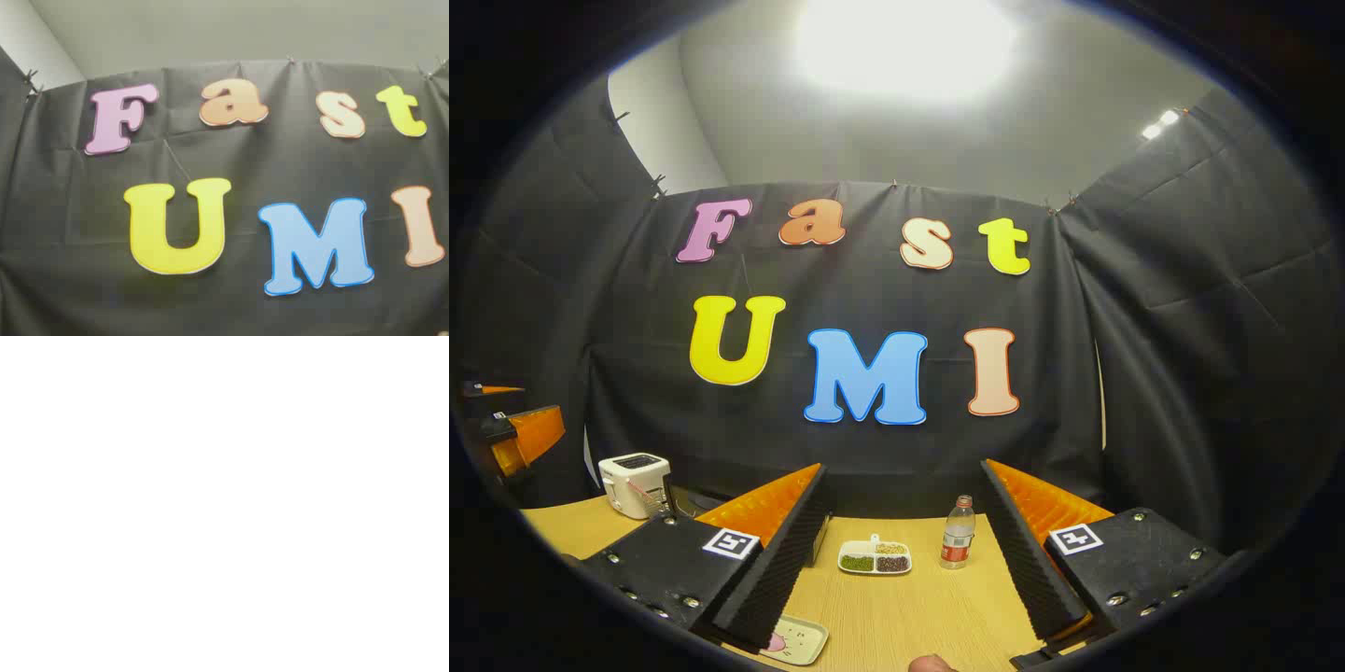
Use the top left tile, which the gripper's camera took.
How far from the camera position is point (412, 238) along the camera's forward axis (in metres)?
0.85

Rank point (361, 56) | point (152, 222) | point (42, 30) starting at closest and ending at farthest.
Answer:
point (152, 222), point (42, 30), point (361, 56)

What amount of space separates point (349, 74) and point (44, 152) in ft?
4.67

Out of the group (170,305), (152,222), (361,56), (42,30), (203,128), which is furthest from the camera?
(361,56)

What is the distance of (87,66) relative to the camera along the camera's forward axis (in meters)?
2.82

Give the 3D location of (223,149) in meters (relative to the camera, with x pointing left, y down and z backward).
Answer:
(0.004, -0.078, -1.054)

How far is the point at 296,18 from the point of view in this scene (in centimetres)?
233.9

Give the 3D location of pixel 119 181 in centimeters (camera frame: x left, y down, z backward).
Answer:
(37.1, 4.9, -99.4)

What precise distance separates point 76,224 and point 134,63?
2488mm

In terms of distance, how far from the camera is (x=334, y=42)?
2.50 m

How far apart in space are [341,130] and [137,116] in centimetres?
81.3

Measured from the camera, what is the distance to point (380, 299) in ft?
2.48

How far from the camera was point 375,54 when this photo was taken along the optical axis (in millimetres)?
2508

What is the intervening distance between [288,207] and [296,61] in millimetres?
847

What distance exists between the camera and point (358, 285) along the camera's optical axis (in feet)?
2.58

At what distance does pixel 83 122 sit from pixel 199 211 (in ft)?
2.29

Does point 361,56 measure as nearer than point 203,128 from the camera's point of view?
No

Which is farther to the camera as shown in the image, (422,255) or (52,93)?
(52,93)

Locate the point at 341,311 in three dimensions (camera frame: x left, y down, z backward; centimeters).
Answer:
(-37.3, 47.5, -74.9)

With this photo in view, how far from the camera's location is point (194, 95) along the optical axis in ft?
3.96

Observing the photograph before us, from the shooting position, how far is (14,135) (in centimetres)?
104.6

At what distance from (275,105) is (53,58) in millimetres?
2323

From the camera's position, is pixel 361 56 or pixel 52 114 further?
pixel 361 56
